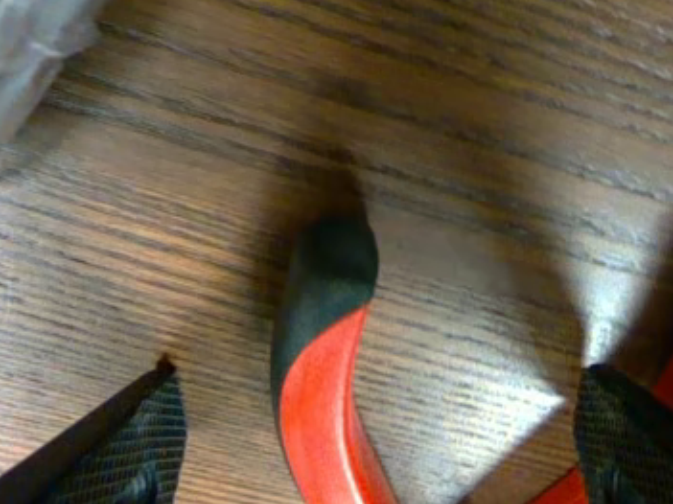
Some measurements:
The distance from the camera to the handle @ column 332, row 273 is 76 millimeters.
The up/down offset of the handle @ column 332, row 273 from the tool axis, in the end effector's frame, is 29 millimeters up.
